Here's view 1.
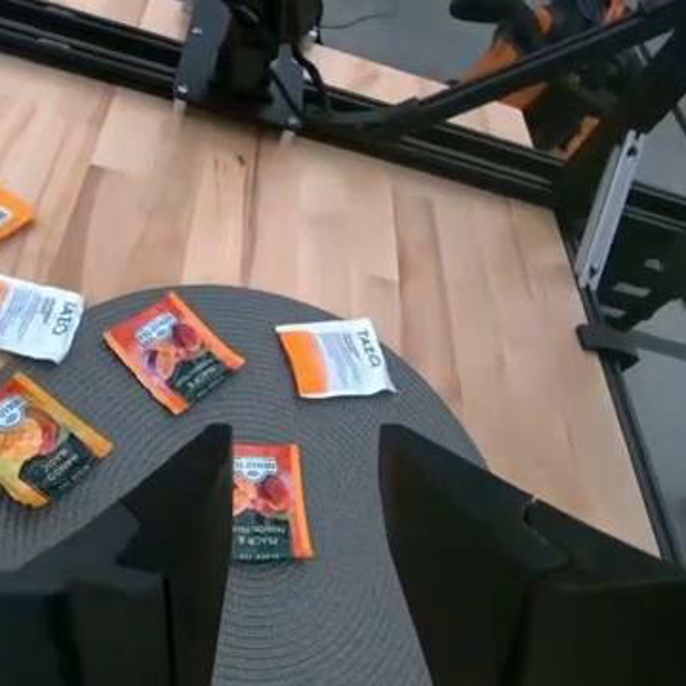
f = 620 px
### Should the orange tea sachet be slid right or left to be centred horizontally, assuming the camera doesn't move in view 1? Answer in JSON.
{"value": "right"}

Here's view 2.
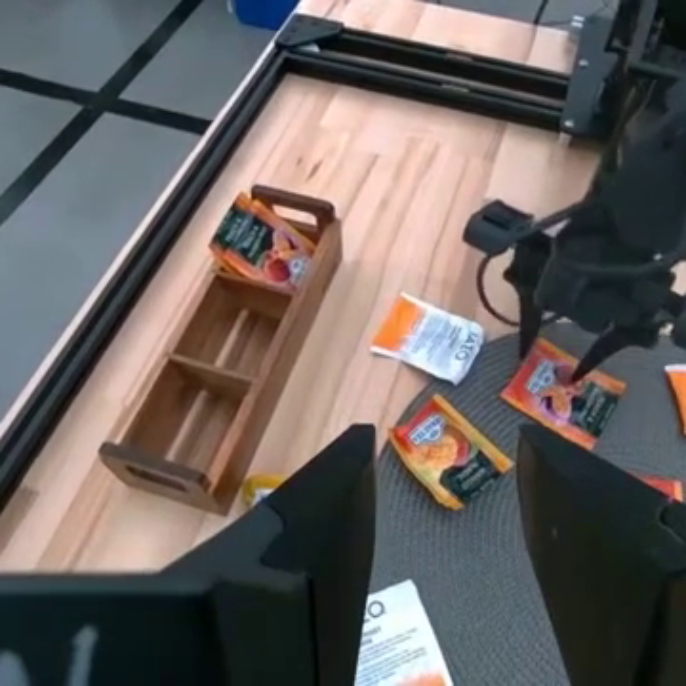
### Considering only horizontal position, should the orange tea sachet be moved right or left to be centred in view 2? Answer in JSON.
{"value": "left"}

